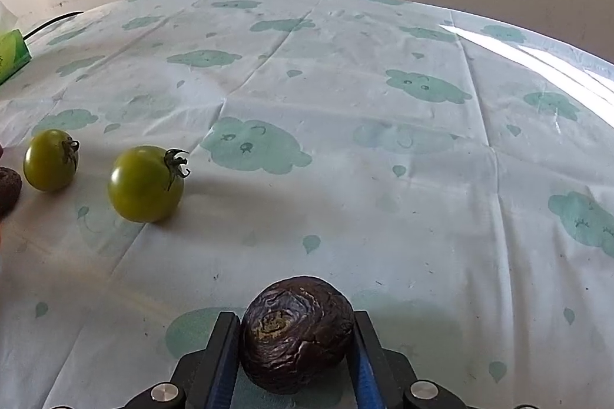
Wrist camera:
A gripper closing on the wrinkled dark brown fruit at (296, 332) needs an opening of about 39 millimetres.
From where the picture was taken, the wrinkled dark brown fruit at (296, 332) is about 101 millimetres away.
